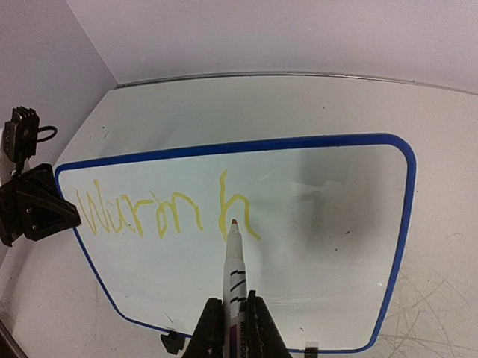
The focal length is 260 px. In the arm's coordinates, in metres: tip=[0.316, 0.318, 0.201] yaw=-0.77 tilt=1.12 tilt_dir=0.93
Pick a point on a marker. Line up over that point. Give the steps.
Marker: pixel (234, 261)
Where the gripper would land: (279, 326)
Gap right in the picture ≈ -0.004 m
Gap up in the picture ≈ 0.023 m
Picture right, in the arm's axes = (cos(yaw), sin(yaw)) = (cos(-0.77), sin(-0.77)) = (0.718, -0.696)
Picture up, in the arm's axes = (-sin(yaw), cos(yaw)) = (0.696, 0.718)
Move = gap right × picture right + gap up × picture up = -0.004 × (0.718, -0.696) + 0.023 × (0.696, 0.718) = (0.013, 0.019) m
New position = tip + move = (0.316, 0.318) + (0.013, 0.019) = (0.329, 0.337) m
Distance to move = √(0.013² + 0.019²) = 0.023 m
Lined up before moving (within 0.02 m)? 0.023 ≥ 0.02, so no
